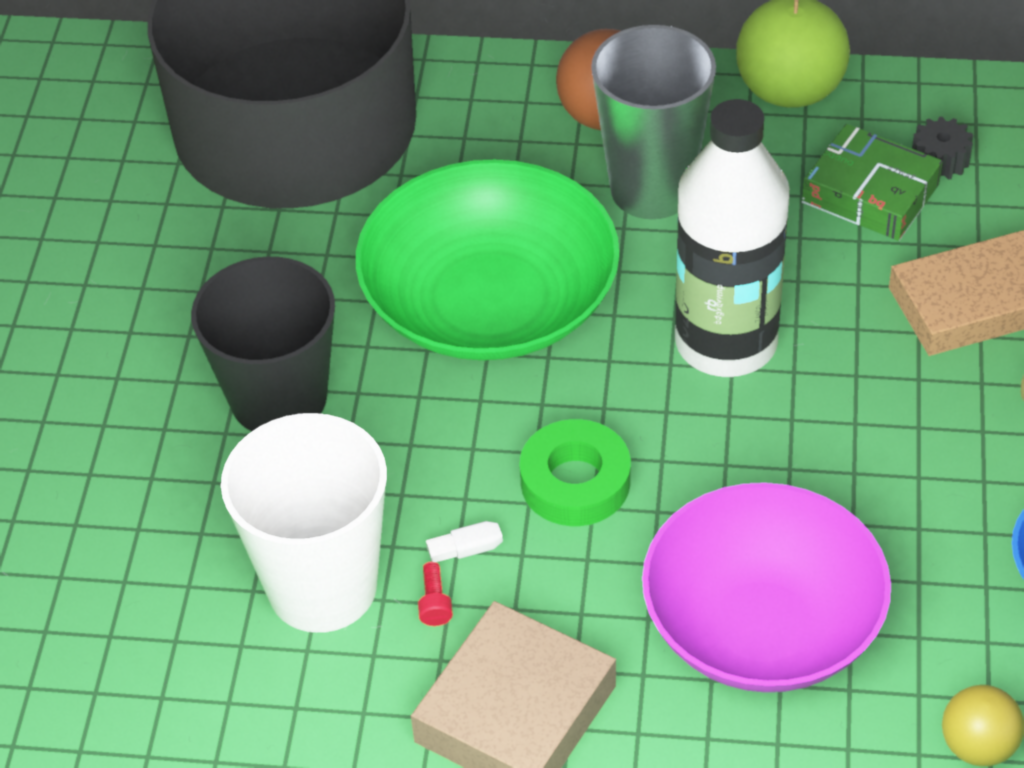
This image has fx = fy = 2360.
what depth is the bolt at (x=433, y=598) at Around 4.3 ft
what depth is the surface at (x=374, y=561) at Around 4.3 ft
what depth is the cup at (x=651, y=133) at Around 4.8 ft
what depth is the surface at (x=751, y=88) at Around 5.1 ft
what depth is the surface at (x=723, y=281) at Around 4.5 ft
what depth is the surface at (x=490, y=202) at Around 4.9 ft
Depth estimate for the surface at (x=781, y=155), please. Around 5.1 ft
What is the Euclidean distance between the bolt at (x=433, y=598) and the cup at (x=651, y=133)? Around 1.1 ft
